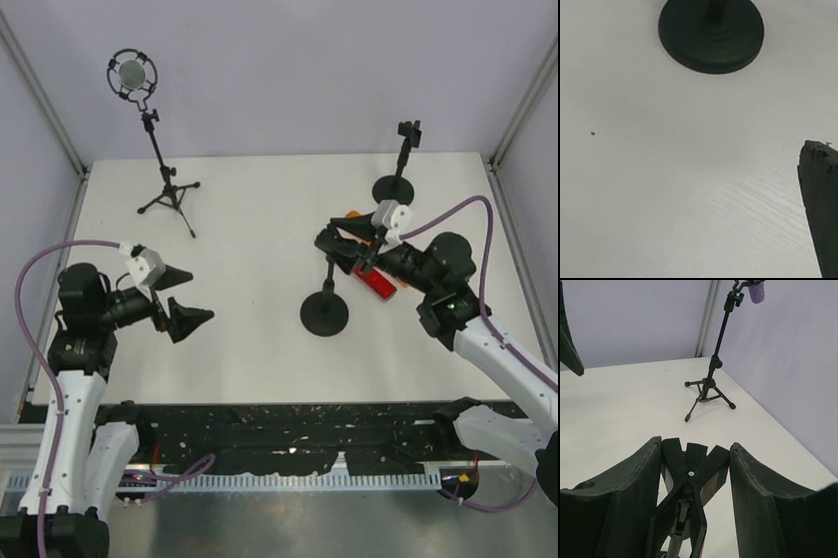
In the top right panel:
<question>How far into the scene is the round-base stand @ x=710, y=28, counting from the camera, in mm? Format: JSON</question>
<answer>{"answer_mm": 437}</answer>
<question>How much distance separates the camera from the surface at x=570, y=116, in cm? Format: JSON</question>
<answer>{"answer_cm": 39.8}</answer>
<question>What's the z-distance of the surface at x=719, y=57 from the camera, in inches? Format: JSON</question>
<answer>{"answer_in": 16.9}</answer>
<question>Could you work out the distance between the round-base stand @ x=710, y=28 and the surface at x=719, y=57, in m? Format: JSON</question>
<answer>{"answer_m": 0.032}</answer>
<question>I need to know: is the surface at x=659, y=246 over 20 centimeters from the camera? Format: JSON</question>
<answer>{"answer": true}</answer>
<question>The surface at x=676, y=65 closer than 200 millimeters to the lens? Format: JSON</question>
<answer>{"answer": false}</answer>
